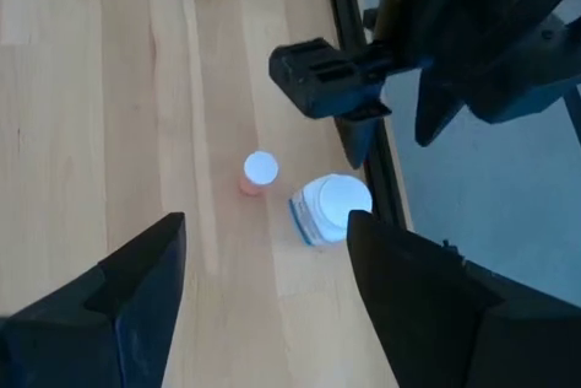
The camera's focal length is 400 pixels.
**What's the distance to the white bottle from the camera position?
A. 868 mm
B. 286 mm
C. 498 mm
D. 164 mm**
B.

**Jaw opening for the white cap at (261, 166)?
A. 26 mm
B. 14 mm
C. 7 mm**
A.

**Let me check the distance from the white bottle at (335, 195) to the white cap at (261, 166).
A. 27 mm
B. 13 mm
C. 131 mm
D. 60 mm**
D.

